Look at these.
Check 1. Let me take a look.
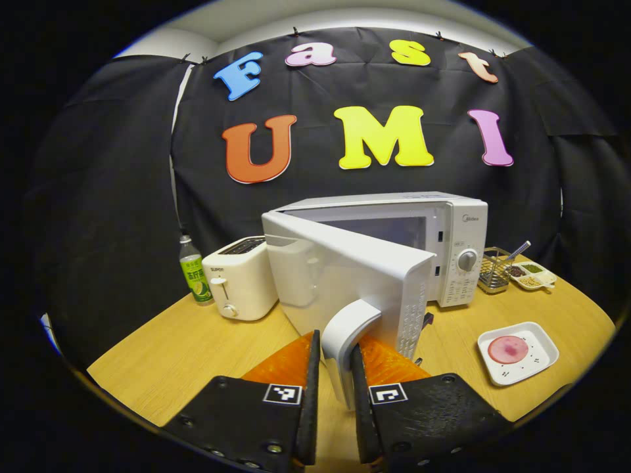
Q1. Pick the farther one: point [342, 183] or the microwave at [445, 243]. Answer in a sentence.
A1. Point [342, 183] sits farther back.

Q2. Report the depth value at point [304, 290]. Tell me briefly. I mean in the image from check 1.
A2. Around 22.9 cm.

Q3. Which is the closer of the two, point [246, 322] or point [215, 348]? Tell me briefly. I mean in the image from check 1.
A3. Looks like point [215, 348].

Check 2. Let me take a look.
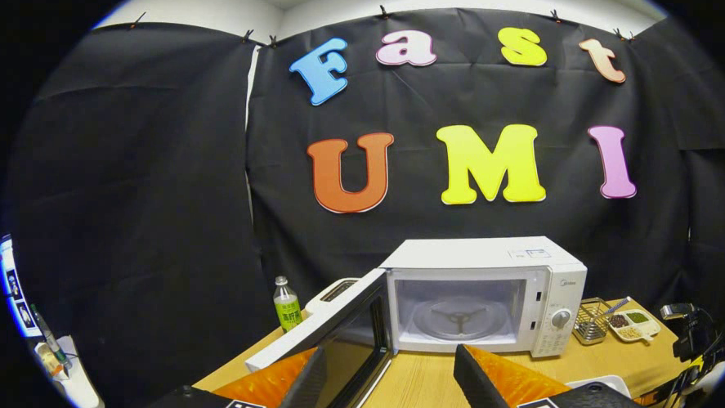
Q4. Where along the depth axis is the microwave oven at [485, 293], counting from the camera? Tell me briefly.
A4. Looks like 56.5 cm.

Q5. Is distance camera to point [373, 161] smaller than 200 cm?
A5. Yep.

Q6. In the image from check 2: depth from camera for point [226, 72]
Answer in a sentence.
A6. That's 78.6 cm.

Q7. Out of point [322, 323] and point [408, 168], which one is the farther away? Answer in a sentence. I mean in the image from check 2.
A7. Point [408, 168], it's more distant.

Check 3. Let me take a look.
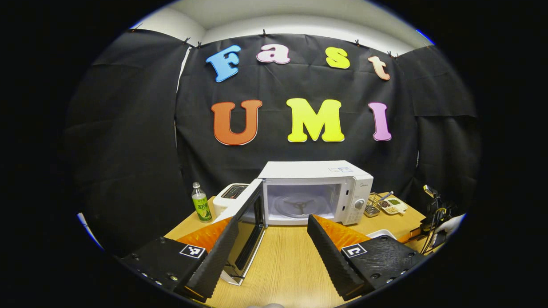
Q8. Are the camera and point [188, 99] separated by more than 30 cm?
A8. Yep.

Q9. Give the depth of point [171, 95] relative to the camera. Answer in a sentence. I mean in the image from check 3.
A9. It's about 60.6 cm away.

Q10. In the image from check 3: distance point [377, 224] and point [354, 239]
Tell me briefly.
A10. Roughly 54.4 cm in a straight line.

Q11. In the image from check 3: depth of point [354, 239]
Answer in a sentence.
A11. I'd say 7.8 cm.

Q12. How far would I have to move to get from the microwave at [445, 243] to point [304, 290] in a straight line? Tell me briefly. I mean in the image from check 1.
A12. Around 25.9 cm, point to point.

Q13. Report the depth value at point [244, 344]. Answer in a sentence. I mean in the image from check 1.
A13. It's roughly 31.7 cm from the lens.

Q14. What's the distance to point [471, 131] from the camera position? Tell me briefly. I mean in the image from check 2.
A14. Roughly 75.4 cm from the viewpoint.

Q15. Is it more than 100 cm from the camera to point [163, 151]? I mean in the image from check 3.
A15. Nope.

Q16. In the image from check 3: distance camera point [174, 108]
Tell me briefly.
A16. Approximately 64.6 cm.

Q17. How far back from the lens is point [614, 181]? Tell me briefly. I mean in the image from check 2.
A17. Somewhere near 55.6 cm.

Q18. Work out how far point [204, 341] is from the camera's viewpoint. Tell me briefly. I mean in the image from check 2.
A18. Close to 66.4 cm.

